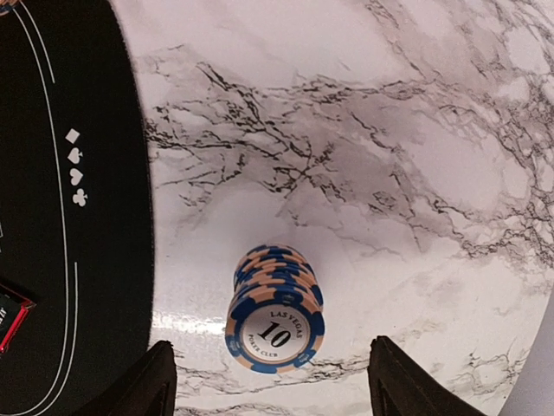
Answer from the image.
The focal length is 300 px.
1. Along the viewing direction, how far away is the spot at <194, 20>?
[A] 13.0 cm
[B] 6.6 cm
A
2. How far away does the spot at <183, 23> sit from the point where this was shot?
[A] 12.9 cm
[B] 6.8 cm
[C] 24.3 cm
A
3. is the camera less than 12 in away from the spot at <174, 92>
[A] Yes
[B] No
A
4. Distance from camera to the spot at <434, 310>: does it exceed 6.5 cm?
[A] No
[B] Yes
B
